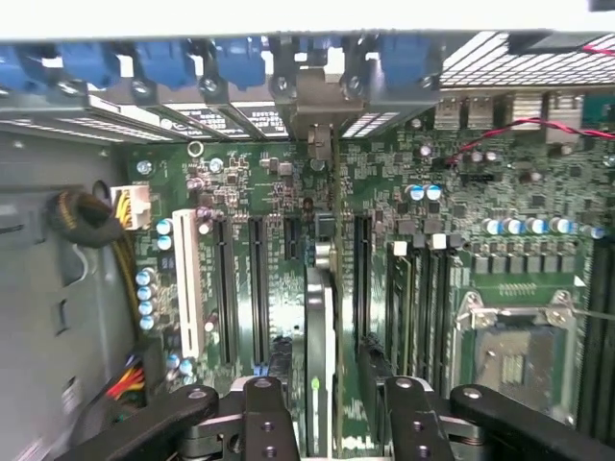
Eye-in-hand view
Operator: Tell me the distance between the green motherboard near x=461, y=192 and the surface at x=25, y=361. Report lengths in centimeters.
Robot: 22.8 cm
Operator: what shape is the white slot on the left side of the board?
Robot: It's a long, narrow rectangle.
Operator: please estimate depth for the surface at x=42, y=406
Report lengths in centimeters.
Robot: 15.8 cm
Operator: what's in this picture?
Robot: A robot gripper with black fingers is reaching into an open computer case, around a card standing upright on a green motherboard.
